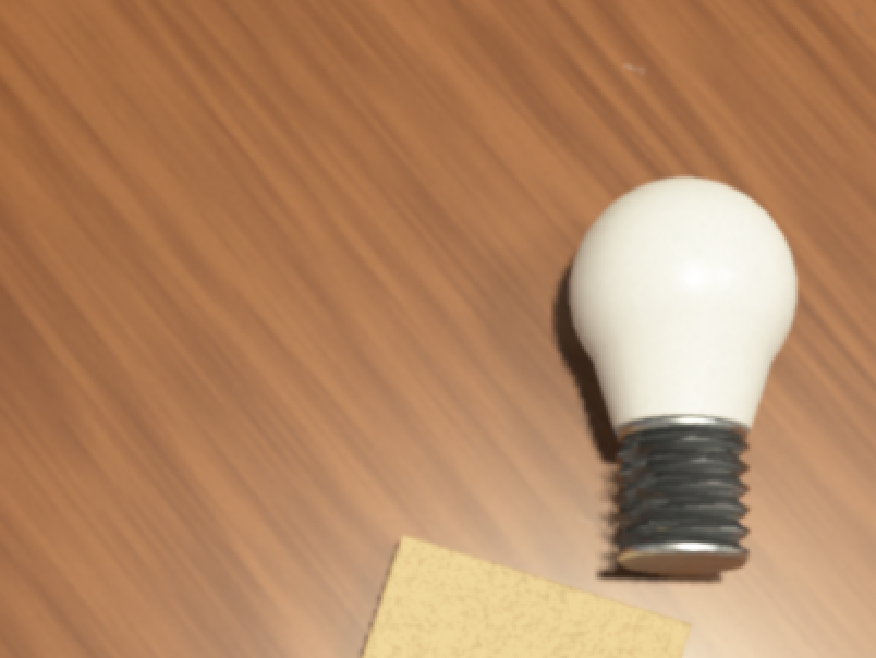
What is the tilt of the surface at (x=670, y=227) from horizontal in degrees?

Approximately 20 degrees.

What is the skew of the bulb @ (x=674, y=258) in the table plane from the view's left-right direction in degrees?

Approximately 88 degrees.

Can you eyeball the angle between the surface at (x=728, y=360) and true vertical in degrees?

Approximately 60 degrees.

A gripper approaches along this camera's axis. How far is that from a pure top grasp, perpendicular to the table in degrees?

Approximately 17 degrees.

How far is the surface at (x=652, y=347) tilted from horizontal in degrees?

Approximately 32 degrees.

